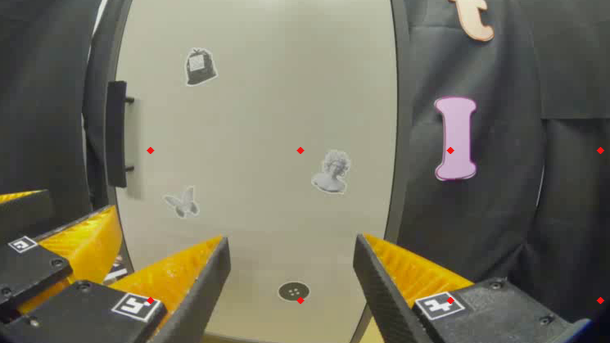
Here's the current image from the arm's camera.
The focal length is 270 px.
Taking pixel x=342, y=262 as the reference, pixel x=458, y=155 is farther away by 404 millimeters.
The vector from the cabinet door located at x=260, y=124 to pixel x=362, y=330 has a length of 371 millimeters.
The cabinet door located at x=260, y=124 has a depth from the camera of 271 millimeters.
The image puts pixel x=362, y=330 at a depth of 330 millimeters.
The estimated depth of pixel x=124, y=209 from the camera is 302 millimeters.
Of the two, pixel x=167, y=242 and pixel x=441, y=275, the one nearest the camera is pixel x=441, y=275.
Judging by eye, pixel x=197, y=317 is 90 millimeters from the camera.
